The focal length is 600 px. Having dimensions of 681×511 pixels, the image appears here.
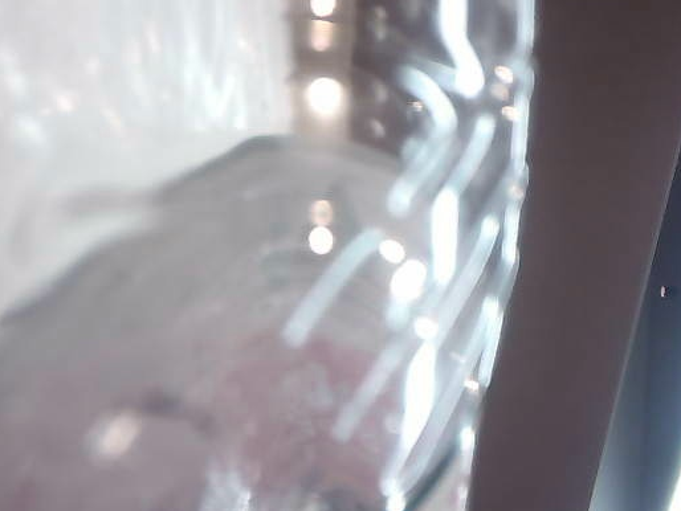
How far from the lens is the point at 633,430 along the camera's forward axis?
3.23m

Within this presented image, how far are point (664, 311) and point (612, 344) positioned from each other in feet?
10.79

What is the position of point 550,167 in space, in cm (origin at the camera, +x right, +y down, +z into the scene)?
(18.2, -7.6, 52.6)

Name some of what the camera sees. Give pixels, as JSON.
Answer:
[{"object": "clear bottle", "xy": [172, 346]}]

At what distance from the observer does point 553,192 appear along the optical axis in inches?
20.99

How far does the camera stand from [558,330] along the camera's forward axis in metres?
0.58

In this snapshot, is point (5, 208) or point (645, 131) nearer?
point (5, 208)

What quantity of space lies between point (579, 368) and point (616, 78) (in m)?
0.28

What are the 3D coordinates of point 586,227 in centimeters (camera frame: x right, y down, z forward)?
(21.8, -2.5, 53.7)

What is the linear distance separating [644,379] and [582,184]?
10.849 feet

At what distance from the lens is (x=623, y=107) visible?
1.620 feet

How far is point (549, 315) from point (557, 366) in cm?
5.8

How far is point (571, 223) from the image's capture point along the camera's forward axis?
53.9cm

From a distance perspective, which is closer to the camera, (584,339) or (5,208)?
(5,208)

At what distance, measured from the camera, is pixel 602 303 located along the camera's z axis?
560 millimetres

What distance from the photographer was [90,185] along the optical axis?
15.55 inches

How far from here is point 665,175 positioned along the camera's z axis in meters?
0.50
